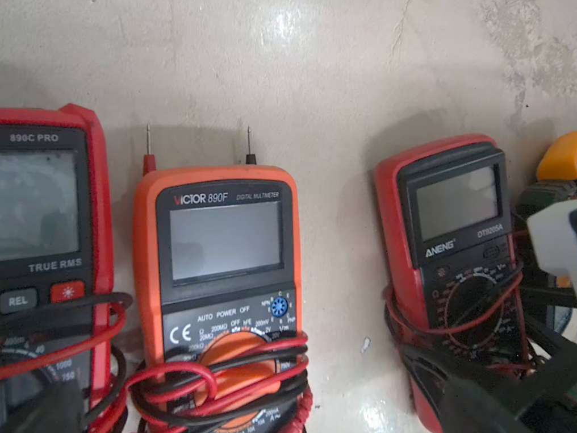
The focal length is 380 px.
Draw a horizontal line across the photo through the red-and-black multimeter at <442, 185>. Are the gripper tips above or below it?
Below.
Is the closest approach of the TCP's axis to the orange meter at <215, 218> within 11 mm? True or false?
False.
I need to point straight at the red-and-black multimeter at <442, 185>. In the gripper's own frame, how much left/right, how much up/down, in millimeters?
120 mm right / 28 mm down.
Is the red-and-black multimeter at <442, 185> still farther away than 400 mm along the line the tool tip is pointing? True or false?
False.
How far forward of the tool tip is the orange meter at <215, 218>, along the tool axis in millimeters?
86 mm.
